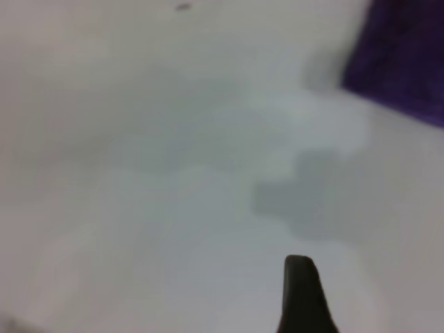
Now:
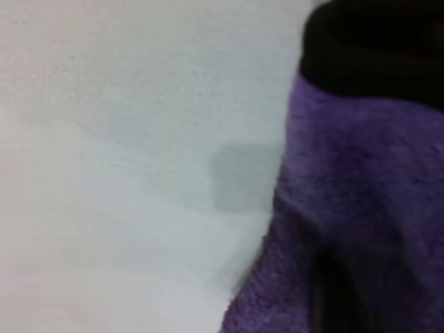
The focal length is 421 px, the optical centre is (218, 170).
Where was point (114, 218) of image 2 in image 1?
[256, 58]
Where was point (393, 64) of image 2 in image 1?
out of view
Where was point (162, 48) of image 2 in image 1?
out of view
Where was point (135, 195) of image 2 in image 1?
[271, 37]
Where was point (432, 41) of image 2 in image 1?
out of view
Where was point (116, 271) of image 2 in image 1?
[251, 104]
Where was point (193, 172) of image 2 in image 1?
[306, 13]
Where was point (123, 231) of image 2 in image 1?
[261, 67]
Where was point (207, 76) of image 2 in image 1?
out of view
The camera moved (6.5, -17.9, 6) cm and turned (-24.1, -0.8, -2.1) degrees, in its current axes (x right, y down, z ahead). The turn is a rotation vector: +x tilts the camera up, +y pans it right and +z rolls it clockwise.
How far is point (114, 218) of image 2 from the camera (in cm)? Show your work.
Same point in image 1: (256, 58)
Lens distortion: small
Corrected for the turn = (256, 58) rotated by (24.1, 0.8, 2.1) degrees = (281, -169)
Shift in y = -169 - 218 = -387 px
Pixels from centre = -169 - 170 = -339 px
Depth = (focal length · move down - pixels from centre · move ahead) / shift = (421 · (-17.9) - (-339) · 6) / (-387) = (-7535.9 - (-2034)) / (-387) = -5501.9 / (-387) = 14.2 cm
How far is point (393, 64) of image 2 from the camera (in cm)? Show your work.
Same point in image 1: out of view, so can't triangulate
Depth by eye ≈ 8.7 cm
